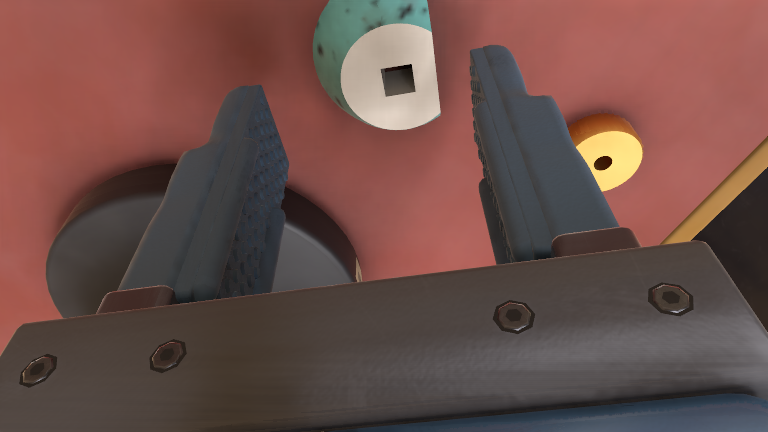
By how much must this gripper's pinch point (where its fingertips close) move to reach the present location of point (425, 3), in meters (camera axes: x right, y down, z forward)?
(0.016, -0.033, 0.006)

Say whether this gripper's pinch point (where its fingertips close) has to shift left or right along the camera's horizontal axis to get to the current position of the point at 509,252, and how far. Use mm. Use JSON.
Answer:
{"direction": "right", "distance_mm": 30}

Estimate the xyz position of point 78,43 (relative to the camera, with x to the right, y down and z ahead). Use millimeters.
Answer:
(-101, -57, 174)

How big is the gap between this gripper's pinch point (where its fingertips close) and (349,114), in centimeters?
4.5

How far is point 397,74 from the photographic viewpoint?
0.586 ft

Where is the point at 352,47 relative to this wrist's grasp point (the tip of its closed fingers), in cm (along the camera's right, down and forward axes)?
(-0.6, -2.0, 0.7)

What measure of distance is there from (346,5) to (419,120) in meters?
0.04

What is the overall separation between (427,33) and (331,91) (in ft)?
0.13

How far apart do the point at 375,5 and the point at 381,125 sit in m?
0.04

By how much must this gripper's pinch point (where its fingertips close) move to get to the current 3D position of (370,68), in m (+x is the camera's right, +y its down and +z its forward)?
(-0.001, -0.015, 0.012)

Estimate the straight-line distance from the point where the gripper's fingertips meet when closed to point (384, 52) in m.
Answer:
0.02

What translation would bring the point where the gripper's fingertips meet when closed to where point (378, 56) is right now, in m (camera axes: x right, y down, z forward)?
(0.002, -0.018, 0.009)

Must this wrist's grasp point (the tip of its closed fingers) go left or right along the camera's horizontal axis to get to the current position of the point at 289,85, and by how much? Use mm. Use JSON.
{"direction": "left", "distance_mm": 30}

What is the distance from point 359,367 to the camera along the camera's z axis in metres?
0.06

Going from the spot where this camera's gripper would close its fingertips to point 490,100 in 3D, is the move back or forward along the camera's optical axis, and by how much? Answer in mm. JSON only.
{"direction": "back", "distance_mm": 33}

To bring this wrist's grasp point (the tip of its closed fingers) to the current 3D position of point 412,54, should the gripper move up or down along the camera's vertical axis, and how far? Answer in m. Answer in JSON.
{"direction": "up", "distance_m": 0.019}

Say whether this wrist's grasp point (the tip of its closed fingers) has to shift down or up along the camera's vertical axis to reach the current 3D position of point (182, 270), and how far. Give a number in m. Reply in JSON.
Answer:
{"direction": "down", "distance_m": 0.040}

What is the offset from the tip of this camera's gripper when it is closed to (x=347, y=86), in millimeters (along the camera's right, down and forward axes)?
(-8, -11, 16)

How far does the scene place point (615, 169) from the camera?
0.647 feet

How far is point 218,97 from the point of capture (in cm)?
18.8
